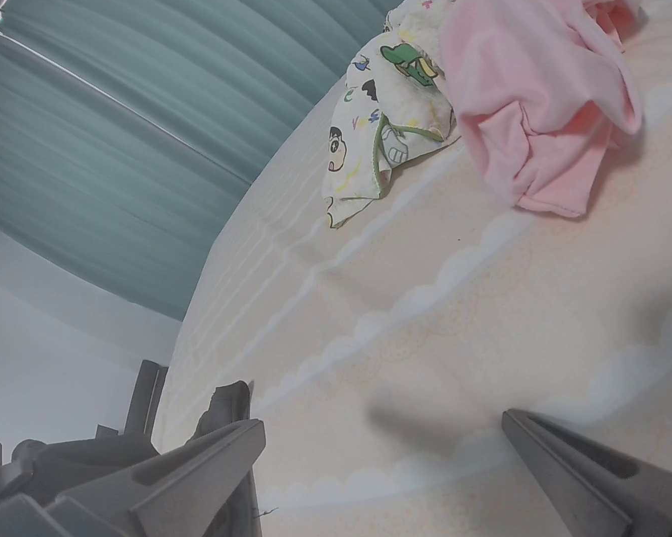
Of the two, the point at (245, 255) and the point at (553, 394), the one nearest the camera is the point at (553, 394).
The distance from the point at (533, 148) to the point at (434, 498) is 14.0 cm.
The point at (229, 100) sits 126.7 cm from the camera.
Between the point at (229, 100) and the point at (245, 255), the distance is 124.0 cm.
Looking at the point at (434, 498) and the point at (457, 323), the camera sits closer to the point at (434, 498).
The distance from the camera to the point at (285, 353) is 20.2 cm.
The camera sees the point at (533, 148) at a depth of 7.9 cm.
